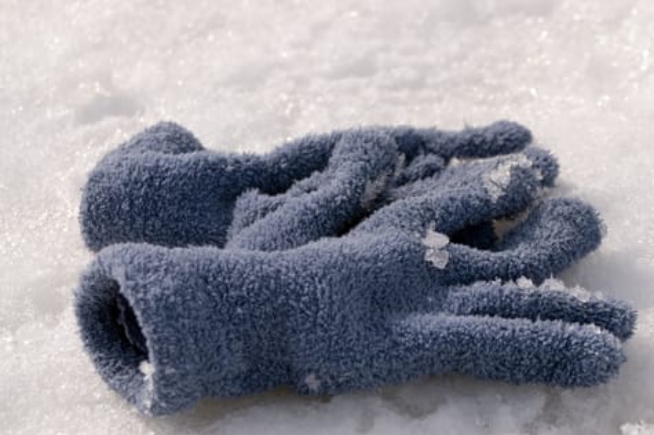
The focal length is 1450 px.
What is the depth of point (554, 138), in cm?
63.2
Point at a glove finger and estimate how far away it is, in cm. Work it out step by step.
Location: (504, 350)
Edge pixels: (391, 336), (623, 358)
Size in pixels = √((623 − 391)² + (358 − 336)²) = 233 px
True size ≈ 8.5 cm
Distance = focal length × true size / size in pixels = 1450 × 8.5 / 233 = 52.9 cm
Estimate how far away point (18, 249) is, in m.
0.594
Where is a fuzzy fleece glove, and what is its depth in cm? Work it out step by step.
Location: (357, 300)
Edge pixels: (80, 329), (629, 309)
Size in pixels = √((629 − 80)² + (329 − 309)²) = 549 px
True size ≈ 20.1 cm
Distance = focal length × true size / size in pixels = 1450 × 20.1 / 549 = 53.1 cm
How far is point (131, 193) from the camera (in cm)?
56.9
